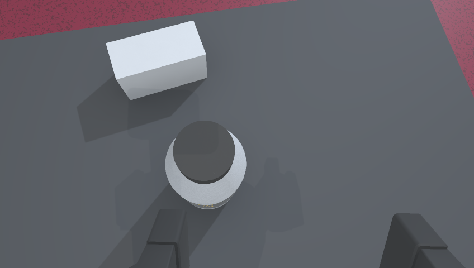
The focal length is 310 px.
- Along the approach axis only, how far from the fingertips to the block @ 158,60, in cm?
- approximately 15.8 centimeters
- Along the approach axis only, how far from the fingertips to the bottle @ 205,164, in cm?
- approximately 4.7 centimeters
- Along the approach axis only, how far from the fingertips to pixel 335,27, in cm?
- approximately 24.1 centimeters
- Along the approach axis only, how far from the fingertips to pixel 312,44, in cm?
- approximately 22.6 centimeters
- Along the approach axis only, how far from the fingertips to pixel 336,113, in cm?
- approximately 18.3 centimeters
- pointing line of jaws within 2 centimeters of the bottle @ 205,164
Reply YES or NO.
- NO
